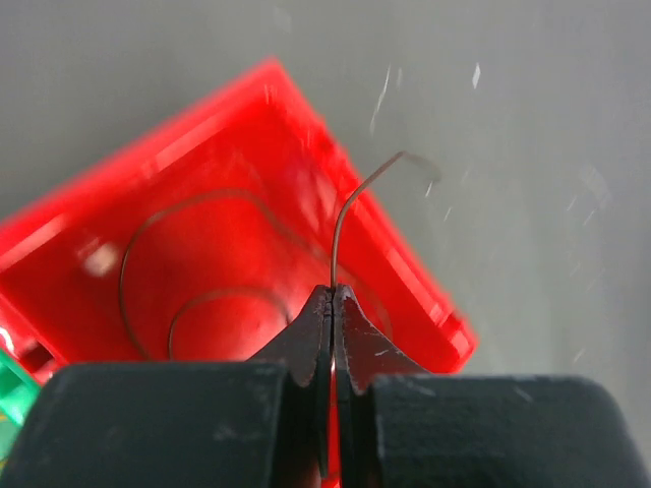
Question: Which object, the surface at x=261, y=252 or the surface at x=629, y=282, has more distance to the camera?
Answer: the surface at x=629, y=282

Question: What's the z-distance of the surface at x=406, y=37 from the camera? No need to be exact.
Answer: about 25 centimeters

Question: Where along the depth axis is the surface at x=424, y=148, counting from the camera? No need to be exact.
Answer: about 25 centimeters

Question: I want to know how far the surface at x=561, y=352 is from the camera. No need to be exact.
Answer: about 29 centimeters

